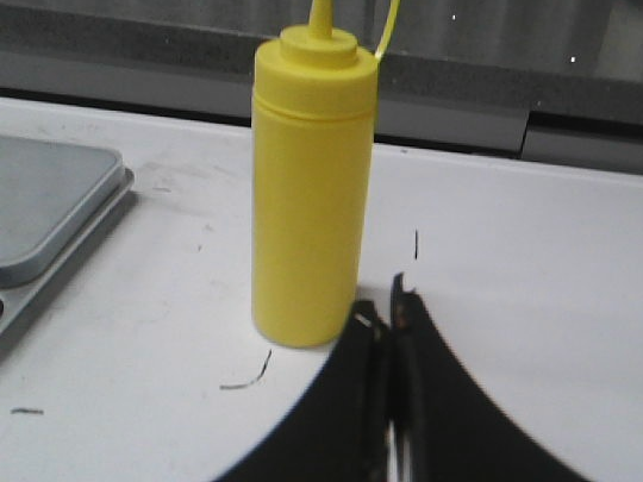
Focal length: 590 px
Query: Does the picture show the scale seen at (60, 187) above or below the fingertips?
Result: The scale seen at (60, 187) appears above the fingertips in the picture.
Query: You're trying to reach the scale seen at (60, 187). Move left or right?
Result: It's left for the scale seen at (60, 187).
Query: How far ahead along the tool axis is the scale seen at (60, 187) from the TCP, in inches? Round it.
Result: Still 11in.
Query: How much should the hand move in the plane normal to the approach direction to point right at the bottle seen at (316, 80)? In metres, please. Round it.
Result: You'd move 0.03m left and 0.02m up.
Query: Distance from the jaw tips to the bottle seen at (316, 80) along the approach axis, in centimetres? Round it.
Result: The bottle seen at (316, 80) is 17cm ahead.
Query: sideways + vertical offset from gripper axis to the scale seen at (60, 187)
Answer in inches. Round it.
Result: You'd move 9in left and 3in down.
